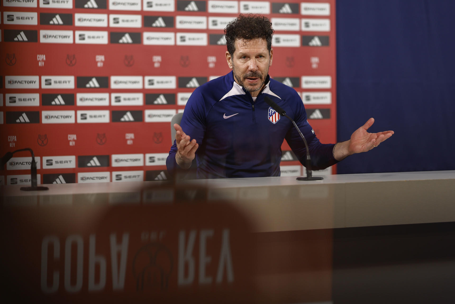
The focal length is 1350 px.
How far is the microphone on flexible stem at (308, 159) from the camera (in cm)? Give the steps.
Endpoints: (267, 96), (304, 180)
Actual span ~ 34.8 cm
Span in pixels = sqrt((304 - 267)**2 + (180 - 96)**2) = 92 px
Depth = focal length * actual span / span in pixels = 1350 * 34.8 / 92 = 510.7 cm
